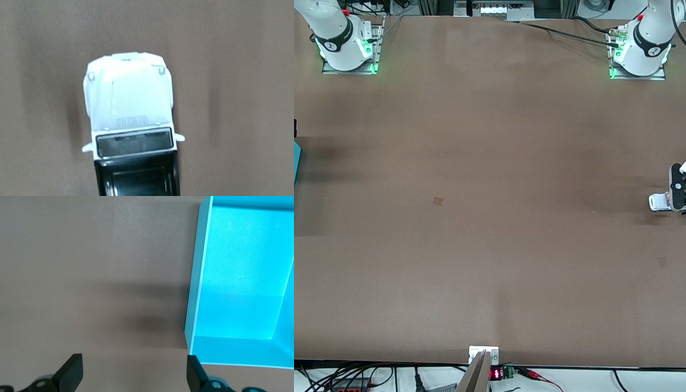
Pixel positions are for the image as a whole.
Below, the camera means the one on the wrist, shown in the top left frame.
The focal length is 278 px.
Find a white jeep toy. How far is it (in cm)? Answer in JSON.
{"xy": [133, 148], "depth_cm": 14.4}
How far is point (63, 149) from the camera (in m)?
0.185
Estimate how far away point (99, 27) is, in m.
0.173
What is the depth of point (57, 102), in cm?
17.9
